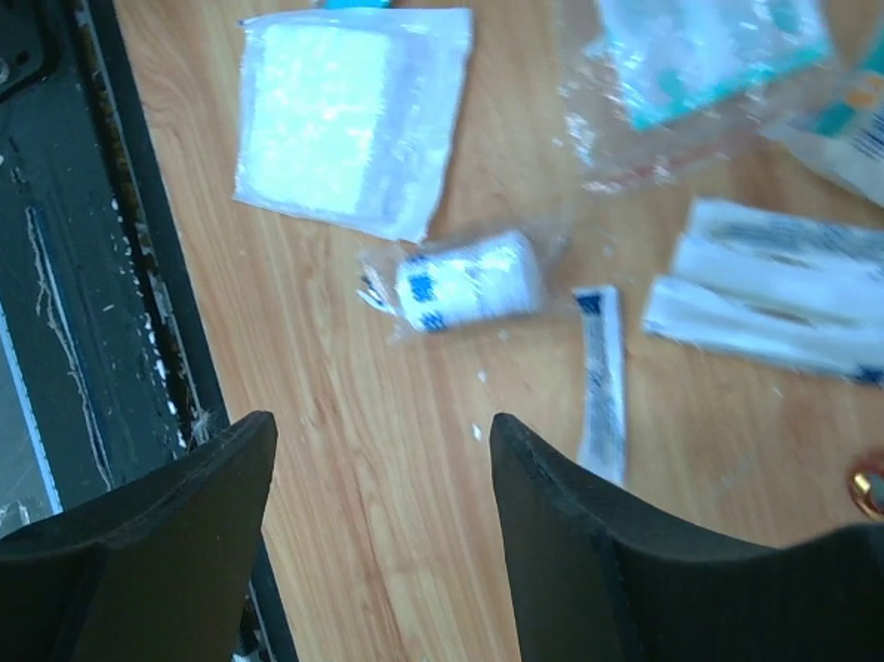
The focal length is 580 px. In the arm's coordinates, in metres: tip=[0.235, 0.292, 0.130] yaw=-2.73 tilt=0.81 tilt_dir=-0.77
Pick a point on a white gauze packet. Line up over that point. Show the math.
White gauze packet: at (353, 92)
Spot straight below the gripper: (487, 362)
Error right in the image ≈ -0.058 m
Error up in the image ≈ 0.117 m
Image right, in the arm's axes = (cos(yaw), sin(yaw)) = (cos(-2.73), sin(-2.73)) = (-0.916, -0.400)
Image up, in the arm's axes = (-sin(yaw), cos(yaw)) = (0.400, -0.916)
Move = error right · image right + error up · image up = -0.058 · (-0.916, -0.400) + 0.117 · (0.400, -0.916) = (0.100, -0.084) m
Target = tip + move = (0.235, 0.292) + (0.100, -0.084) = (0.335, 0.208) m
Distance to move = √(0.100² + (-0.084)²) = 0.131 m
Already lined up (within 0.02 m)? 0.131 ≥ 0.02, so no
